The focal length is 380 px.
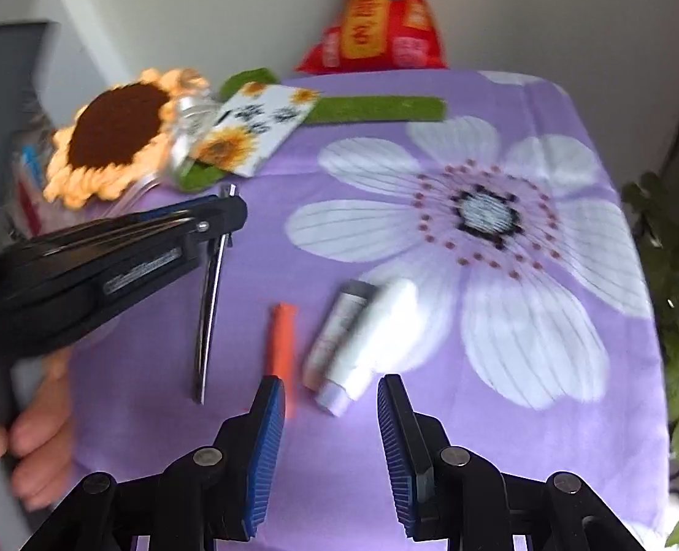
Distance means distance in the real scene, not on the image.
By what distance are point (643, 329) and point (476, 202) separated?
139 millimetres

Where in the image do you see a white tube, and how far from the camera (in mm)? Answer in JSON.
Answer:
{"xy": [378, 332], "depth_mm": 180}

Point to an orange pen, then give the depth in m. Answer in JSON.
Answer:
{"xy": [283, 341], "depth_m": 0.202}

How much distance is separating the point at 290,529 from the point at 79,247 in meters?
0.152

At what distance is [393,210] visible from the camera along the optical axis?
25.2 cm

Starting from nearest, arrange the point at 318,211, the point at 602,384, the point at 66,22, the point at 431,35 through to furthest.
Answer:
1. the point at 602,384
2. the point at 318,211
3. the point at 431,35
4. the point at 66,22

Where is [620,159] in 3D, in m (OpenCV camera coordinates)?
(0.566, -0.238, 0.582)

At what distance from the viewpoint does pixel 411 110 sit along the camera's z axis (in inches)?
11.67

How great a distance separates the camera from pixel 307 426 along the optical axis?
180 mm

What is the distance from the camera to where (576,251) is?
0.680ft

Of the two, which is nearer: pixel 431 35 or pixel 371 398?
pixel 371 398

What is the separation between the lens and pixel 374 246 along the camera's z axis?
23.7 cm

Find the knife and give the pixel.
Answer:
(209,311)

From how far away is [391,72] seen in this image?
362 mm

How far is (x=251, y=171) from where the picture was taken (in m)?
0.273

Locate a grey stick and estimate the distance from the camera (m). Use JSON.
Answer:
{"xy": [340, 323], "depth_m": 0.199}

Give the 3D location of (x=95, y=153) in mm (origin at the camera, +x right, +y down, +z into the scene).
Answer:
(-234, -120, 296)

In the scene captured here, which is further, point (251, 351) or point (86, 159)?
point (86, 159)

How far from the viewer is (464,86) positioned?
32.8cm

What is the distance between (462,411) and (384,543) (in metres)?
0.074

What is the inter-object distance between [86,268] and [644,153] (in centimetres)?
86.3
